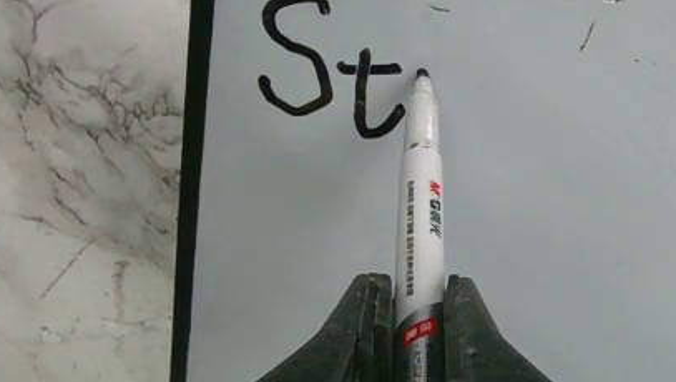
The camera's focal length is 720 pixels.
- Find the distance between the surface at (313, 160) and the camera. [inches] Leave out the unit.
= 8.6
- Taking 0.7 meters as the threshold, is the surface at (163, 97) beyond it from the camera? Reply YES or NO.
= NO
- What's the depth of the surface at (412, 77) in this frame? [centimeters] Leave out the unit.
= 19.9
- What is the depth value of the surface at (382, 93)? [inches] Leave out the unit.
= 8.0
